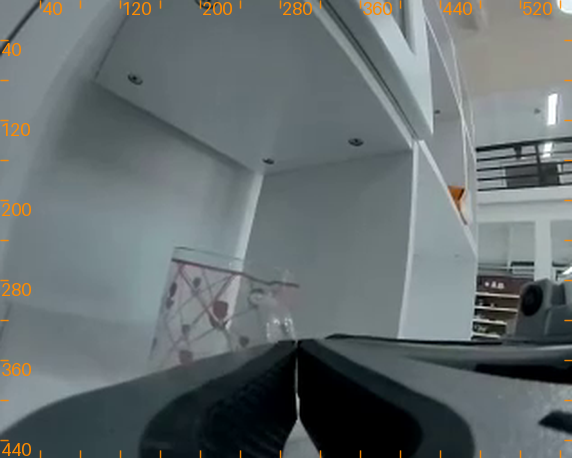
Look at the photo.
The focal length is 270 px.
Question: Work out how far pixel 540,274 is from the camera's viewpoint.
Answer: Maybe 2.932 m.

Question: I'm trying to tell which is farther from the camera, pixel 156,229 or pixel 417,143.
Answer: The more distant is pixel 156,229.

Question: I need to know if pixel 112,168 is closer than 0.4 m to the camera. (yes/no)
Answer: Yes

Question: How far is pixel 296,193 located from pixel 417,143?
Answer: About 0.158 m apart.

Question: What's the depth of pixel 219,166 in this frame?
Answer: Maybe 0.362 m.

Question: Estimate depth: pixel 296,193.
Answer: The camera is 0.346 m from pixel 296,193.

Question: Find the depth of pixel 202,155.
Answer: Its depth is about 0.342 m.

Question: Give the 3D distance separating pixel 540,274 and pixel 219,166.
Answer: The distance is about 4.480 m.

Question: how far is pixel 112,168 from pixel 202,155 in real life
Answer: Just about 0.116 m.

